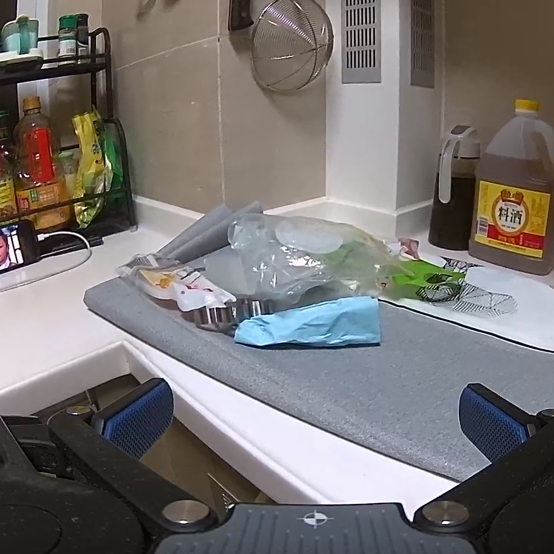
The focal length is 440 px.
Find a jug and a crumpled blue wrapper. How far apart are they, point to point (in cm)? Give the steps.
Jug: at (518, 194), depth ≈ 58.9 cm
Crumpled blue wrapper: at (314, 329), depth ≈ 40.6 cm
Offset across the image ≈ 33.8 cm
Depth offset = 58.9 - 40.6 = 18.3 cm
Total distance = √(offset across the image² + depth offset²) = √(33.8² + 18.3²) = 38.4 cm
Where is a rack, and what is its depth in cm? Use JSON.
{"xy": [7, 76], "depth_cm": 59.6}
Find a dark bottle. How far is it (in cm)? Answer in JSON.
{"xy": [453, 199], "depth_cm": 67.1}
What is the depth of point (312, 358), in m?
0.404
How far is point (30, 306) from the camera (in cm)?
50.4
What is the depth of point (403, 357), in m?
0.408
